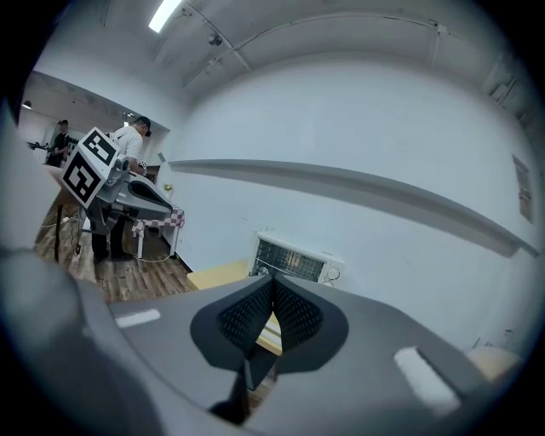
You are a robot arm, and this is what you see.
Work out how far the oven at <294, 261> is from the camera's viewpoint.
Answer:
26.0 in.
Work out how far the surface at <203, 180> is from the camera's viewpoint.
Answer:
61.9 in.
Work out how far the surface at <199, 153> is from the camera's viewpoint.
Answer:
57.5 in.
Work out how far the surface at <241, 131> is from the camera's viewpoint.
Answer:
44.6 in.
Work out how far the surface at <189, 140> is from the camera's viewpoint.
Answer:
68.0 in.
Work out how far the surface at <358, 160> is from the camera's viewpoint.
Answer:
25.3 in.
